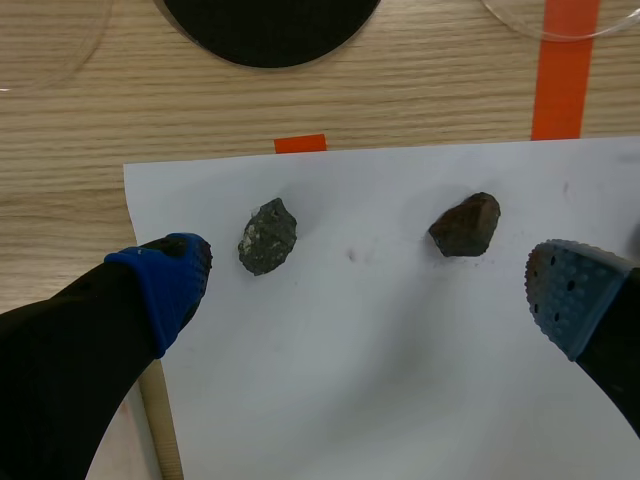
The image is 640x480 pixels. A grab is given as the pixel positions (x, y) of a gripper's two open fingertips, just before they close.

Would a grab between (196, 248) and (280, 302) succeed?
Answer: No

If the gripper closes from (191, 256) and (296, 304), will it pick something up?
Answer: No

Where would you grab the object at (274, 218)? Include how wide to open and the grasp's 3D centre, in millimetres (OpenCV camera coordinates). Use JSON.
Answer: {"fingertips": [[226, 203], [311, 263]], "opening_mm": 42, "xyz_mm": [-21, -5, 159]}

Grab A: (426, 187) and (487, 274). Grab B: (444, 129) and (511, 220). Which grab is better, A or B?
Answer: A

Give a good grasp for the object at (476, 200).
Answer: [[440, 185], [491, 265]]

